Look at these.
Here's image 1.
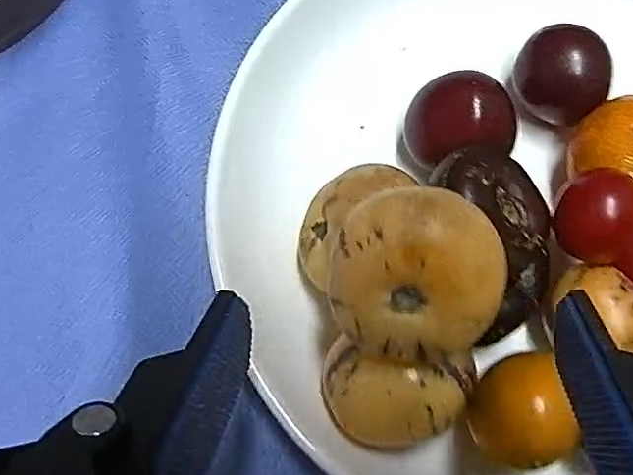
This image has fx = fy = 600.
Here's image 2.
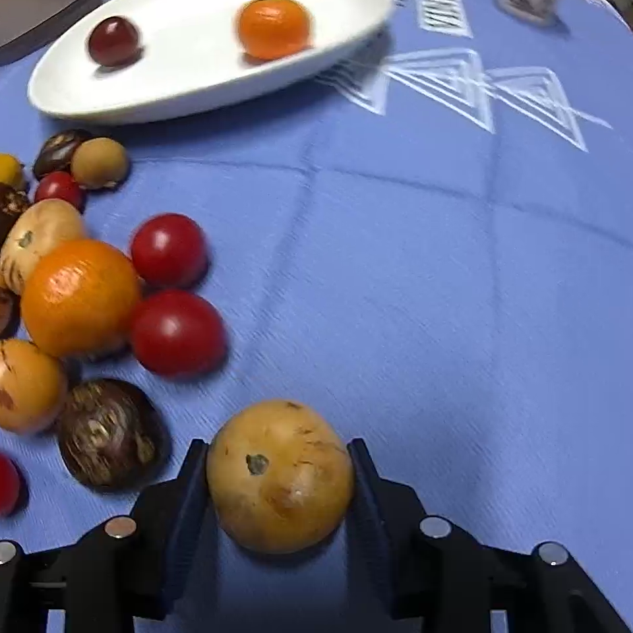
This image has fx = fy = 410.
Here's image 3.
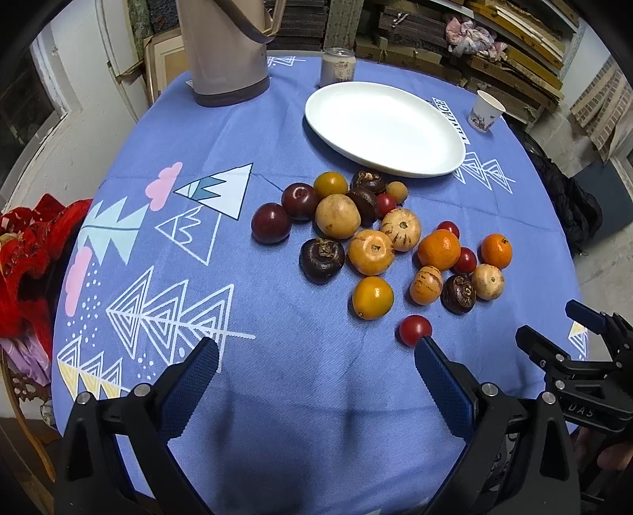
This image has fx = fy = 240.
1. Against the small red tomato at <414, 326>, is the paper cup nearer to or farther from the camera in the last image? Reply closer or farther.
Farther.
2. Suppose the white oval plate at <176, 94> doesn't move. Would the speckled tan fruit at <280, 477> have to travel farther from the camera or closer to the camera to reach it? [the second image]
Farther.
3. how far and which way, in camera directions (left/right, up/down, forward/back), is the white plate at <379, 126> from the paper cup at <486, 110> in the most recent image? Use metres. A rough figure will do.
Left by 0.25 metres / down by 0.10 metres / forward by 0.01 metres.
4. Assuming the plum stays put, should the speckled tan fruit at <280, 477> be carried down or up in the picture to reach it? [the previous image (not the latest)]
Up.
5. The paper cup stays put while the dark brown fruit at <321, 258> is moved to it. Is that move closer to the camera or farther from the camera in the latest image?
Farther.
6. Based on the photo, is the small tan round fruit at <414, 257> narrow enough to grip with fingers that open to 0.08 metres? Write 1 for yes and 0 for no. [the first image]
1
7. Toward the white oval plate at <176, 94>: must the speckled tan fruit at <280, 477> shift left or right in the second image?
Left.
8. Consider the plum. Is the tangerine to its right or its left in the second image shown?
Right.
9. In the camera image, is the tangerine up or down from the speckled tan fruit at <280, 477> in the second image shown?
Up.
